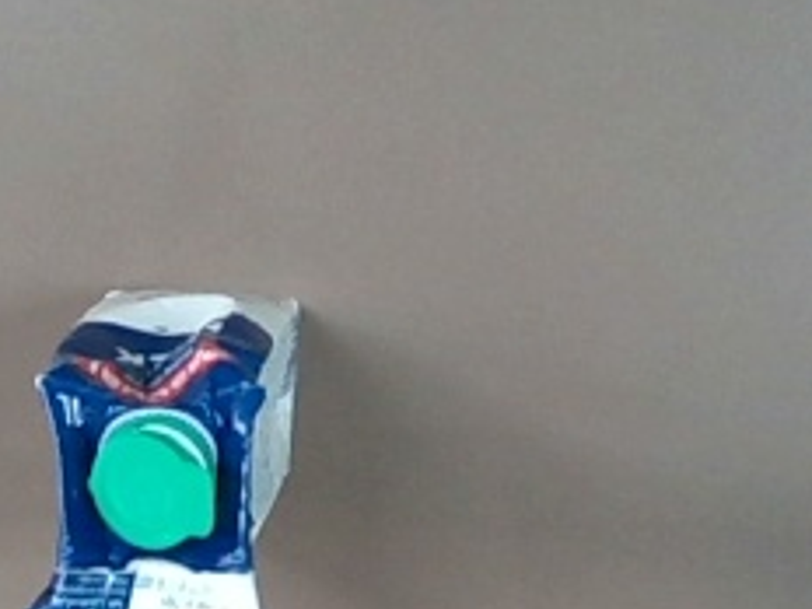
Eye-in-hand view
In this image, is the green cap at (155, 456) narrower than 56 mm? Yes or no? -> yes
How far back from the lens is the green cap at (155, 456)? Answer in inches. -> Its depth is about 13.1 in.
